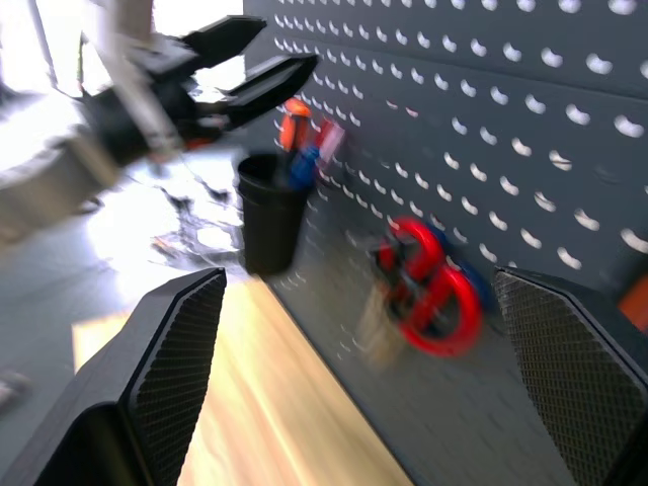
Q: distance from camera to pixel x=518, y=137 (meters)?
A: About 0.202 meters.
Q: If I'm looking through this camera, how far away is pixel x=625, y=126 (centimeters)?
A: It's 16.2 centimeters away.
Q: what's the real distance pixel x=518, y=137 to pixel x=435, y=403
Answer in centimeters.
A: Straight line: 21.9 centimeters.
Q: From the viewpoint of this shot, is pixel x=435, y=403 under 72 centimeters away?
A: Yes
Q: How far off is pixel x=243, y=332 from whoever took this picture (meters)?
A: Estimated at 0.564 meters.
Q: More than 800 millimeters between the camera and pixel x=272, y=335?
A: No
